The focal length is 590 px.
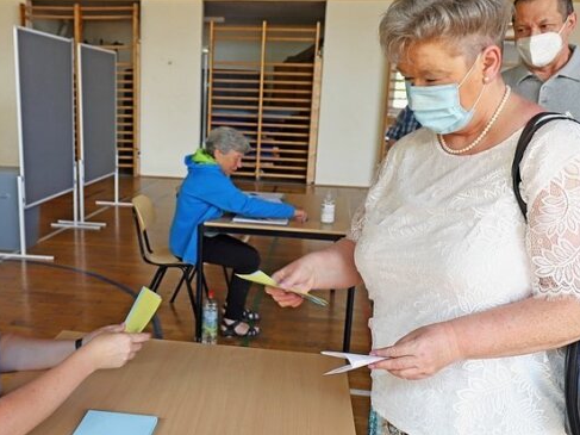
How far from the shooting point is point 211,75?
32.0 feet

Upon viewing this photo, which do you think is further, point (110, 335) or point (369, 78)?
point (369, 78)

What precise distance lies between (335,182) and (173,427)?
8.64 metres

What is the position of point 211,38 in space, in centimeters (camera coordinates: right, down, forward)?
(-125, -281, 918)

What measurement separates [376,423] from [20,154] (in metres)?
4.32

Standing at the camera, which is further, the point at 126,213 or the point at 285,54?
the point at 285,54

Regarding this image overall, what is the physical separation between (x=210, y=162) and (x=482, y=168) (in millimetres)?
2627

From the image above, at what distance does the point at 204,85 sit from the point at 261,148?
1.45m

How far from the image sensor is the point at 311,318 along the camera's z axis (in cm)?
405

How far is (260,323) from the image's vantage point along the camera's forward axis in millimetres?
3890

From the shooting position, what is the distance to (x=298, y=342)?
3.64 meters

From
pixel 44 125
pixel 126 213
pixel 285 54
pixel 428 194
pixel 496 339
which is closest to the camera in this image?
pixel 496 339

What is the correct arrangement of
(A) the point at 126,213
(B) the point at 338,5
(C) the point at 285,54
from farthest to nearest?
(C) the point at 285,54 → (B) the point at 338,5 → (A) the point at 126,213

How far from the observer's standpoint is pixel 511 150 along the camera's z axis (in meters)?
1.06

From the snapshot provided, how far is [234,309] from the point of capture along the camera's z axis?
373 centimetres

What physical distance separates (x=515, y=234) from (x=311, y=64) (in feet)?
29.0

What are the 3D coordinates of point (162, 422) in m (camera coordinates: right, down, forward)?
(-0.26, 0.41, 1.15)

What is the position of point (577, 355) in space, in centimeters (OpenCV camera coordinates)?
(49, 24, 107)

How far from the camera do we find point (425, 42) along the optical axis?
1.06m

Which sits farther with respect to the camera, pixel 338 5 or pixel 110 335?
pixel 338 5

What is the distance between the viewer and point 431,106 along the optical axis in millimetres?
1103

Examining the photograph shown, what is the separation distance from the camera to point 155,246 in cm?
556

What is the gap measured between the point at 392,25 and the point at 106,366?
83 cm
